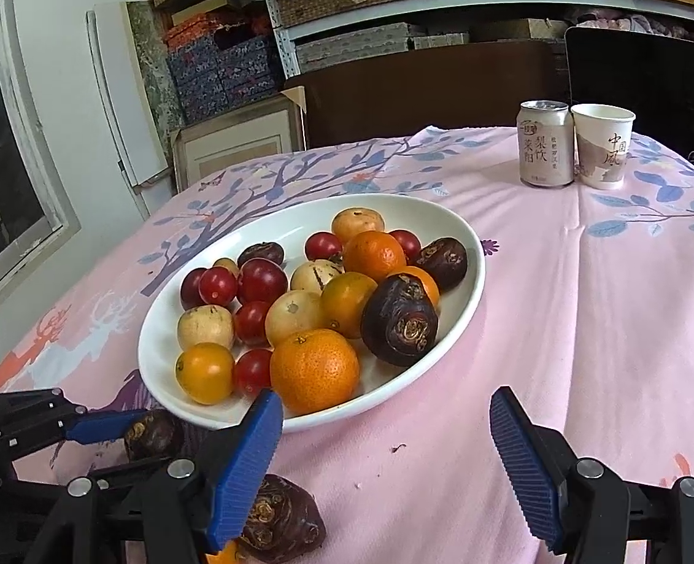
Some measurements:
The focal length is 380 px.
When you look at this picture and think about how far things are from the camera, which would you say is nearer, the spot at pixel column 504, row 120 or the spot at pixel column 445, row 137?
spot at pixel column 445, row 137
From where this photo was taken, how far away is the spot at pixel column 321, row 301 (inches)? A rough figure will do. Digits only.
8
Give the depth of the spot at pixel column 399, row 531 relative to the camera. (Unit: inches) A rough figure will do. Digits only.
5
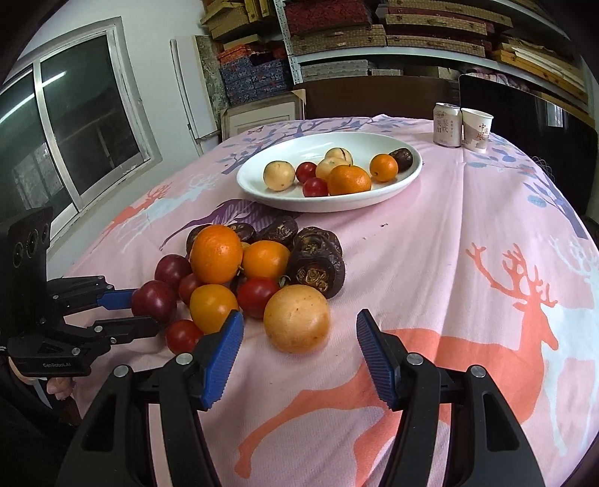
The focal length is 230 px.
When you look at this picture and think about how far things are from the camera, which would you say is nearer, the spot at pixel column 120, row 335 or the spot at pixel column 190, row 170?
spot at pixel column 120, row 335
From where this photo was taken, how far away is the spot at pixel column 228, row 430 (inches)? A rough figure will do. Digits only.
4
Give the depth of the spot at pixel column 338, row 182 relative to the camera. (Unit: inches) A rough figure will do. Digits only.
9
